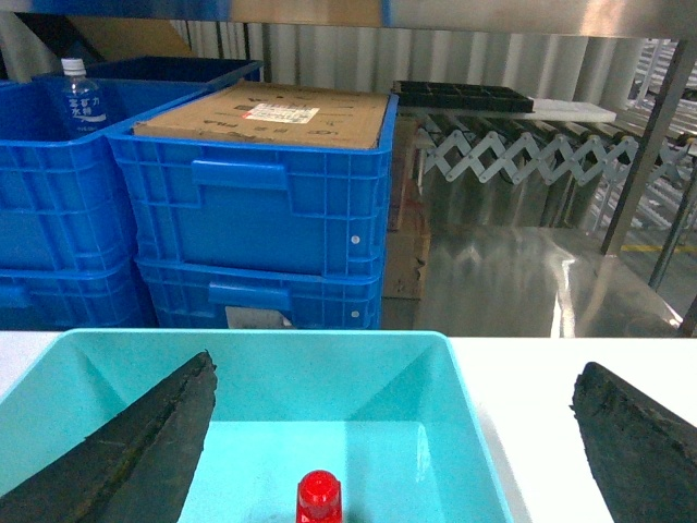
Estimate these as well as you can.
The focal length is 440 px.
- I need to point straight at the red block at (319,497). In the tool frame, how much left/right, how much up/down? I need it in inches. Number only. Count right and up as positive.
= [-1.3, -7.7]
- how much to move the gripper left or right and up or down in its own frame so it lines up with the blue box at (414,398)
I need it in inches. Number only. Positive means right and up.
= [1.6, -8.8]
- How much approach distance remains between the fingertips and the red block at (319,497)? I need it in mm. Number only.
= 93
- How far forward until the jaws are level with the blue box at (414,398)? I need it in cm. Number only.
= 20.6
